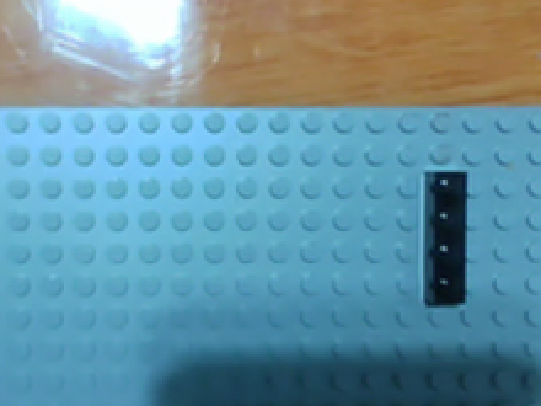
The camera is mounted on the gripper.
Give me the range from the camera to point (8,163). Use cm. 27 cm
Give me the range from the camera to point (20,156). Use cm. 27 cm
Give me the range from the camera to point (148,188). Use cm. 27 cm
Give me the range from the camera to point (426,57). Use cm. 28 cm
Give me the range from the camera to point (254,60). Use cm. 28 cm
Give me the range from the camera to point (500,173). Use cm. 28 cm
